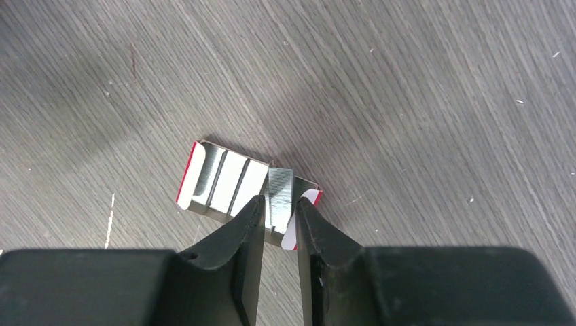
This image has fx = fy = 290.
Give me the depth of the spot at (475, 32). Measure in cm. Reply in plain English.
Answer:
The camera sees the spot at (475, 32) at a depth of 14 cm.
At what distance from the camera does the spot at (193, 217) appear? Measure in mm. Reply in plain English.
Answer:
The z-distance from the camera to the spot at (193, 217) is 174 mm.
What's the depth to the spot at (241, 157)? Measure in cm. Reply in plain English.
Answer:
Along the camera's viewing axis, the spot at (241, 157) is 16 cm out.
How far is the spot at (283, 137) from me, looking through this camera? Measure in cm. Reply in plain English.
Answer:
Relative to the camera, the spot at (283, 137) sits at a depth of 16 cm.
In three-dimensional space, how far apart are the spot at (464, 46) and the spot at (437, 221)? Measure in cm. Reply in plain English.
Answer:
Between the spot at (464, 46) and the spot at (437, 221), the distance is 9 cm.
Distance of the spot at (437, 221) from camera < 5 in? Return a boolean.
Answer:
False
